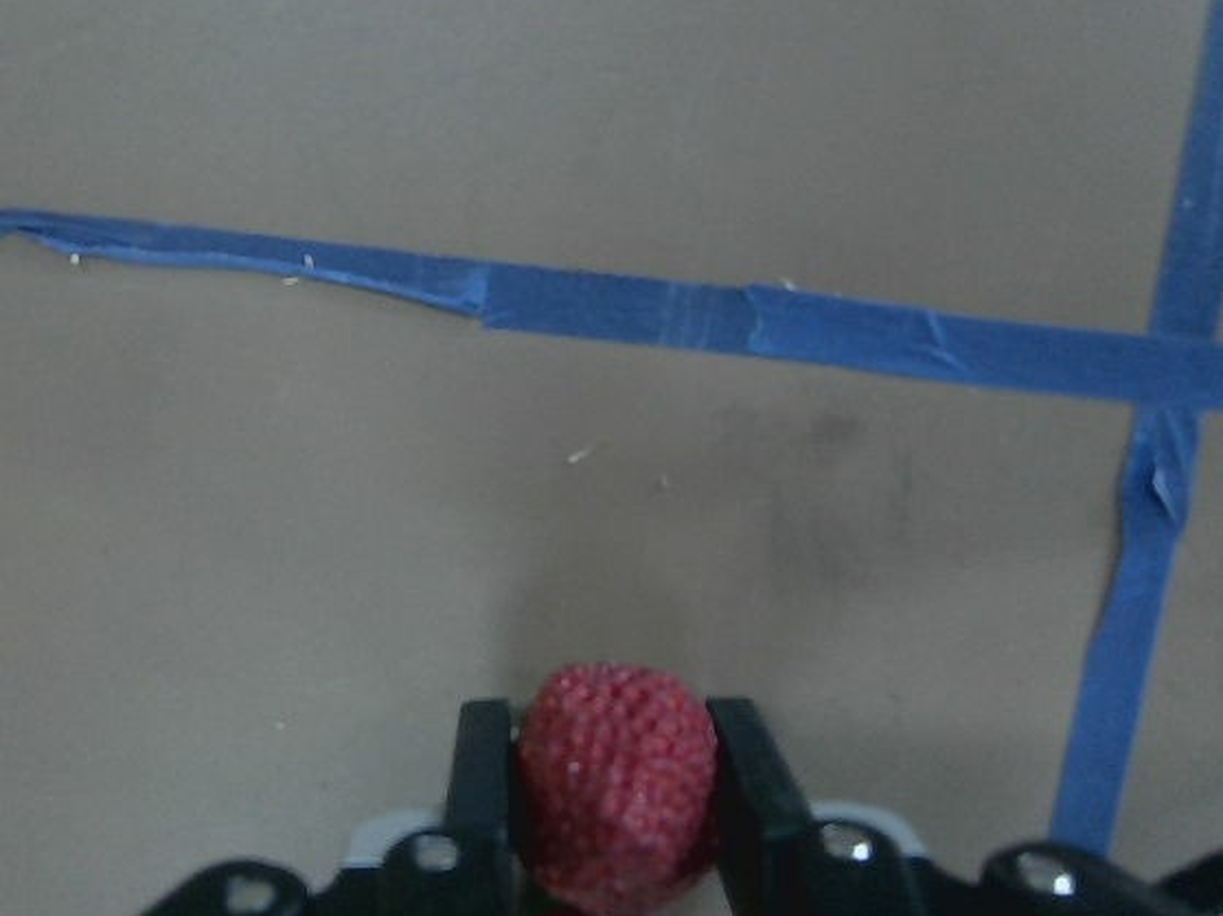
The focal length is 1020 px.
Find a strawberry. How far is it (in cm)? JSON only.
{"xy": [616, 746], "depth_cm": 13.3}
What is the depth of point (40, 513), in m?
0.16
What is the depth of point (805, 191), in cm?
14.7
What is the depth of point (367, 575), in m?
0.16
